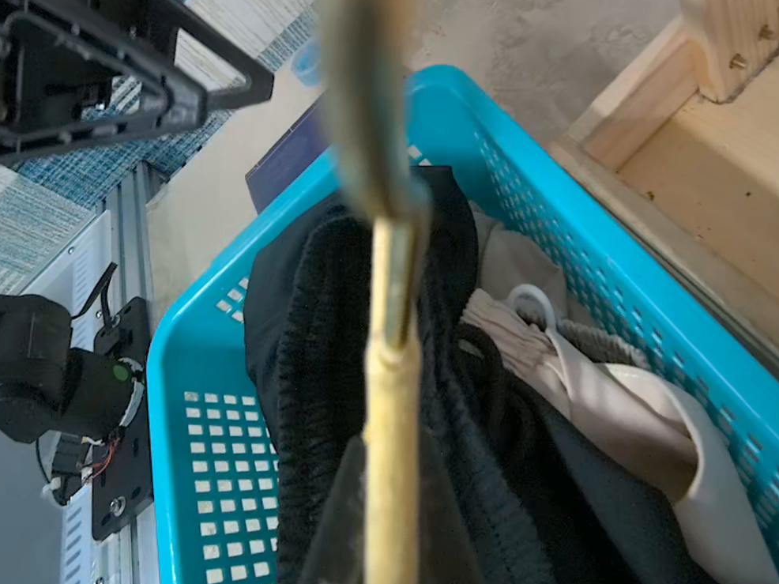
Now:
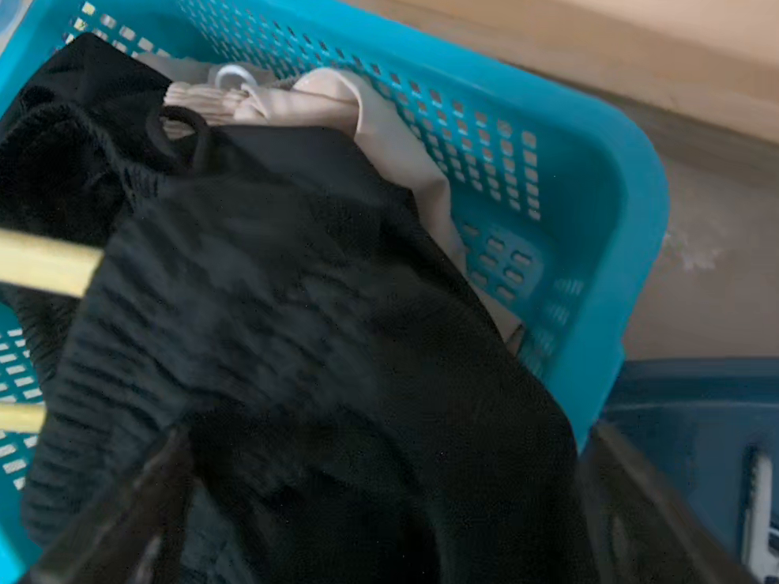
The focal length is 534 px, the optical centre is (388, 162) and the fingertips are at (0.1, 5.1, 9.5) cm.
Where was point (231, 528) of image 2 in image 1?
out of view
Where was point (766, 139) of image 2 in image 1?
out of view
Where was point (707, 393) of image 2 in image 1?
out of view
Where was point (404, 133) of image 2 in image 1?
[743, 507]
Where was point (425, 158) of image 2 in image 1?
[755, 541]
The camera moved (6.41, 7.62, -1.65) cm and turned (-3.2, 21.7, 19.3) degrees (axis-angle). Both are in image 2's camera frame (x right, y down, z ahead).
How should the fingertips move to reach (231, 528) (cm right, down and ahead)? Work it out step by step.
Same point in image 1: out of view, so can't triangulate
Estimated depth ≈ 9.5 cm
Right of the camera ≈ -2.8 cm
Down from the camera ≈ 6.1 cm
From the fingertips = (right, down, depth) − fingertips = (-2.8, 6.1, 9.5) − (0.1, 5.1, 9.5) = (-2.9, 1.0, 0.0) cm
If I closed now, would that point be between the fingertips? maybe
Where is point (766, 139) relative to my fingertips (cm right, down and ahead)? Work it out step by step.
Same point in image 1: out of view, so can't triangulate
Estimated depth ≈ 20.6 cm
Right of the camera = (x − centre x) × depth / focal length = (766 − 388) × 20.6 / 534 = 14.6 cm
Down from the camera = (y − centre y) × depth / focal length = (139 − 162) × 20.6 / 534 = -0.9 cm
From the fingertips = (right, down, depth) − fingertips = (14.6, -0.9, 20.6) − (0.1, 5.1, 9.5) = (14.5, -6.0, 11.1) cm
If I closed now, would that point be between the fingertips? no
